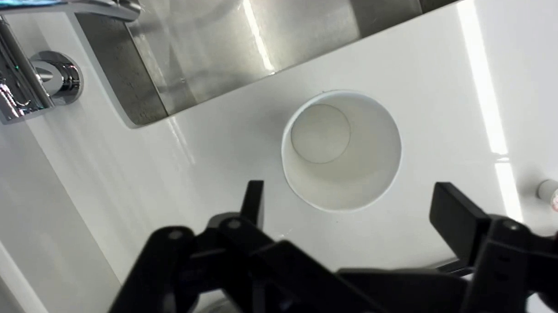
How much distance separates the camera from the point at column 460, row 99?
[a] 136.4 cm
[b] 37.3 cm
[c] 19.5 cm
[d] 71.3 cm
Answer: [b] 37.3 cm
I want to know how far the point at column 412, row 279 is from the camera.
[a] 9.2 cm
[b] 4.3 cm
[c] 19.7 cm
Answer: [a] 9.2 cm
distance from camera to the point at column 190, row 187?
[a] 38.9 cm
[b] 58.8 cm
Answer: [a] 38.9 cm
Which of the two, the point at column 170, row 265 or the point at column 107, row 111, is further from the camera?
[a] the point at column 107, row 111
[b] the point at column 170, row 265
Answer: [a] the point at column 107, row 111
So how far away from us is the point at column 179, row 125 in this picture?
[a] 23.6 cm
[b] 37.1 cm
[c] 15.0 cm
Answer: [b] 37.1 cm
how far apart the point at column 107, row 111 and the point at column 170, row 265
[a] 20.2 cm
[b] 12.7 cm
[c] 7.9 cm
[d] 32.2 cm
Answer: [d] 32.2 cm
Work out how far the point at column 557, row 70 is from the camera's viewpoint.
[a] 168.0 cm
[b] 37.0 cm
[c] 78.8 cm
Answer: [b] 37.0 cm
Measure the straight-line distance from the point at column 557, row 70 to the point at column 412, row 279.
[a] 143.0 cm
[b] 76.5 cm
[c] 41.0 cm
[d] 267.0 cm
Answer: [c] 41.0 cm
